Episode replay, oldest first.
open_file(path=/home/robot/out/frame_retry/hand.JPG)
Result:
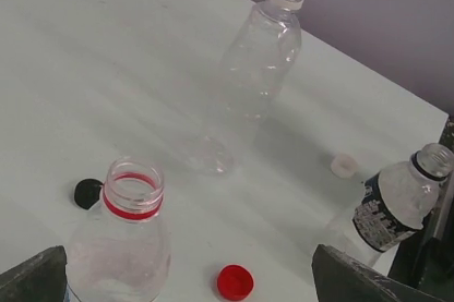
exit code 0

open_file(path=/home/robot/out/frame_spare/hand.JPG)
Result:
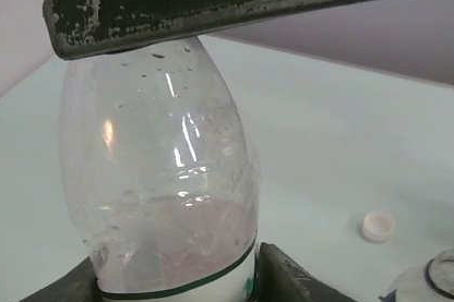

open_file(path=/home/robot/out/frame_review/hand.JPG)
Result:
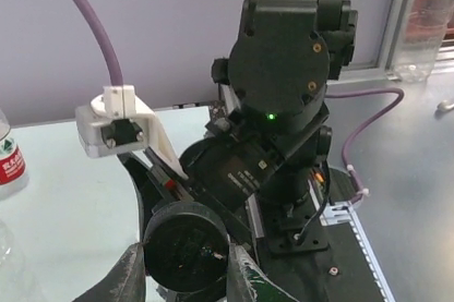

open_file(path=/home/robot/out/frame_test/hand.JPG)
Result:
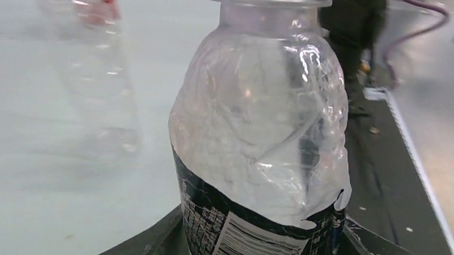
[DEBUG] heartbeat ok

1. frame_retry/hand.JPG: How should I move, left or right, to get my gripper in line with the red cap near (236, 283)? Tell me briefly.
Hmm, right.
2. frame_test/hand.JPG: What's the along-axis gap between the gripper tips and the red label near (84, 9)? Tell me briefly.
Something like 0.183m.
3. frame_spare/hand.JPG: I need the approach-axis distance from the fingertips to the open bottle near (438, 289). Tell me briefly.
Around 0.045m forward.
